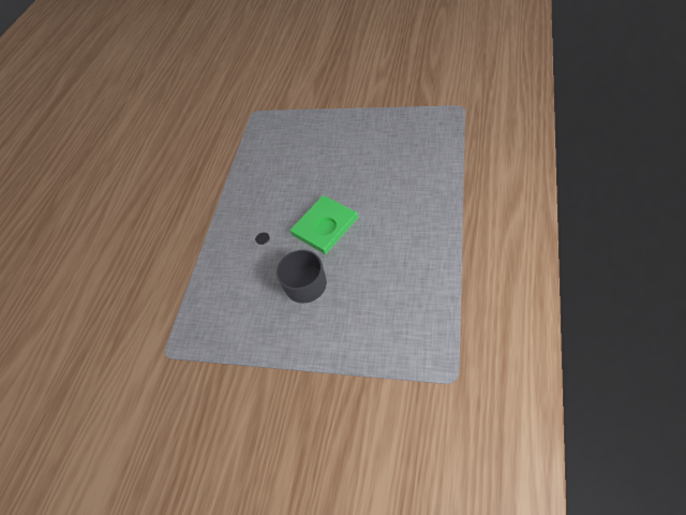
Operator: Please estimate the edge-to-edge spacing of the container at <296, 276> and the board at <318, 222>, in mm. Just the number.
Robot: 21
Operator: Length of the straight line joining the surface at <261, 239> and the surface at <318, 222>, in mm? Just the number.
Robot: 79
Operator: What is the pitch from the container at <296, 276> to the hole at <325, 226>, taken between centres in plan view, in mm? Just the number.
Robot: 82
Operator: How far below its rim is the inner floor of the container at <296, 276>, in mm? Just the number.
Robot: 29
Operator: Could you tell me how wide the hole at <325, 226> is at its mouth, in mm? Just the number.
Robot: 29
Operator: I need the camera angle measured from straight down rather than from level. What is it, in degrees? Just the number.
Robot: 35
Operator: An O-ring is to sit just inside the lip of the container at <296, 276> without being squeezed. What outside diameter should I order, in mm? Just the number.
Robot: 51
